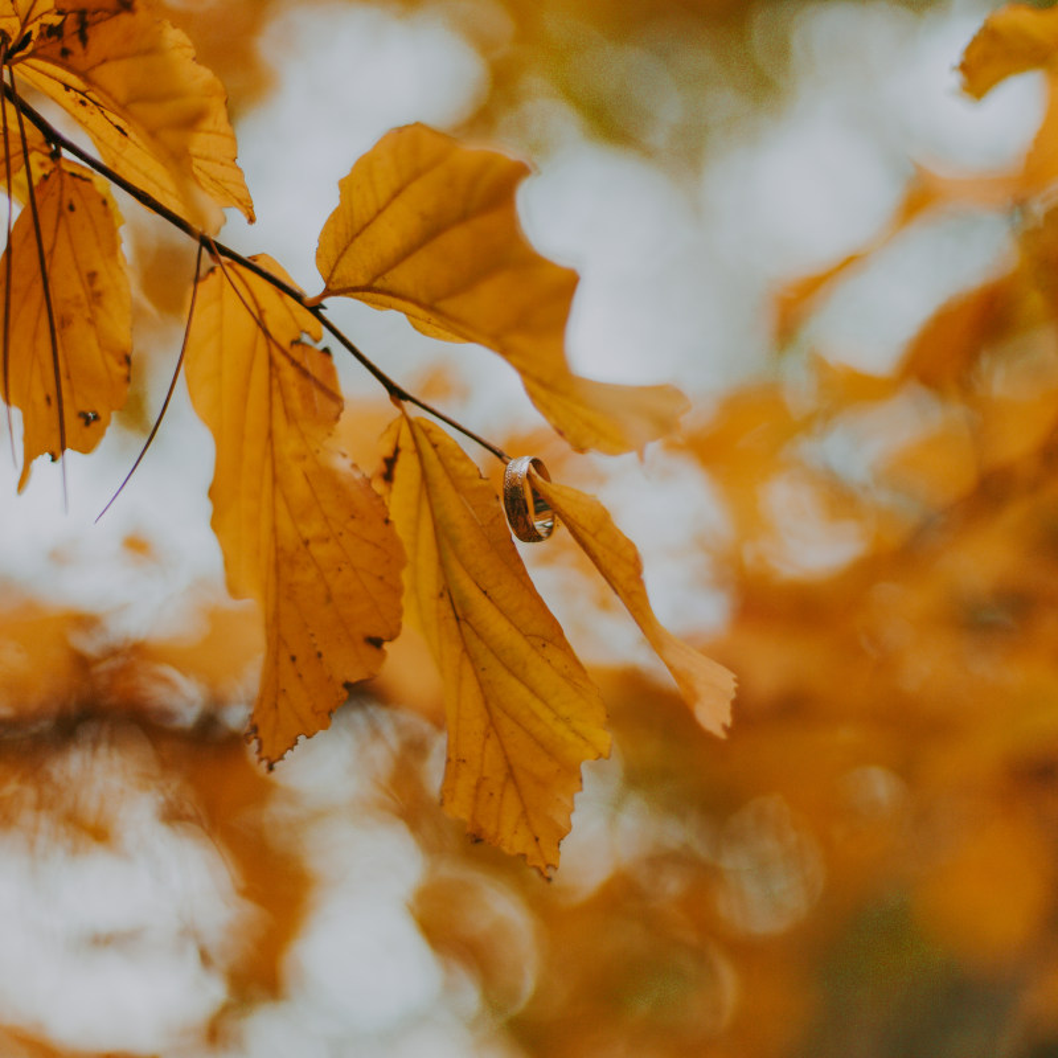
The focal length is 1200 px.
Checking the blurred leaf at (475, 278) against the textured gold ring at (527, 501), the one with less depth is the blurred leaf.
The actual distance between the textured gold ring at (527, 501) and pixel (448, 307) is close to 6.1cm.
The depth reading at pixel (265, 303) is 30.2cm.
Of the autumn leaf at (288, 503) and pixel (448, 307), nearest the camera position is pixel (448, 307).
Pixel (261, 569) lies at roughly 31.4cm from the camera.
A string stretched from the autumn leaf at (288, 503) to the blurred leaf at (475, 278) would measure 9.3cm.
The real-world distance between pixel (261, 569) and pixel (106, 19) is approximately 13.4cm.
